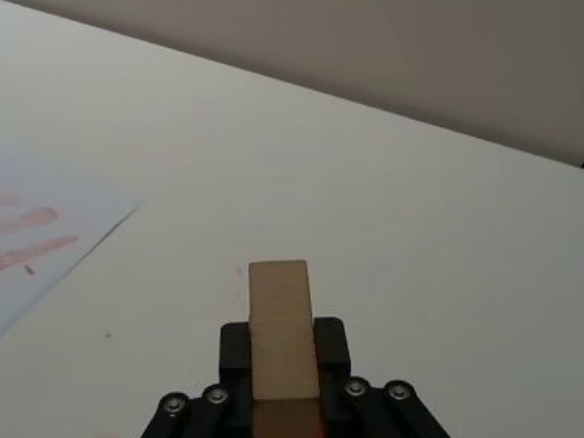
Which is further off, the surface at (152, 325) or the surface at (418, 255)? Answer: surface at (418, 255)
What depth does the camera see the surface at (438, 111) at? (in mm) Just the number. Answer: 403
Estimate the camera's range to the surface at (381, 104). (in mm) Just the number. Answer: 415
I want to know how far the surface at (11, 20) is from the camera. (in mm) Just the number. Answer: 446
